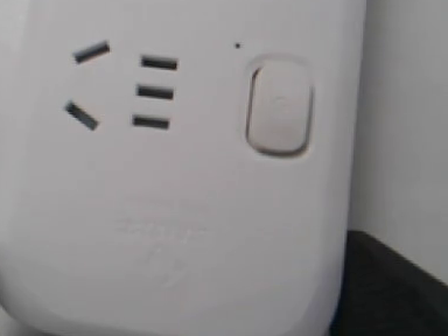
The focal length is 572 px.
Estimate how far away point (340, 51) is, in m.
0.113
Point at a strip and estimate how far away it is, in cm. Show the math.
Location: (174, 182)
Opposite edges: (35, 103), (353, 131)
Apparent span = sqrt((353 - 35)^2 + (131 - 103)^2) = 319 px
Physical span ≈ 6.1 cm
Depth = focal length * physical span / apparent span = 572 * 6.1 / 319 = 10.9 cm
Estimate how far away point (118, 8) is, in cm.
11.2
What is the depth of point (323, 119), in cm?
10.9
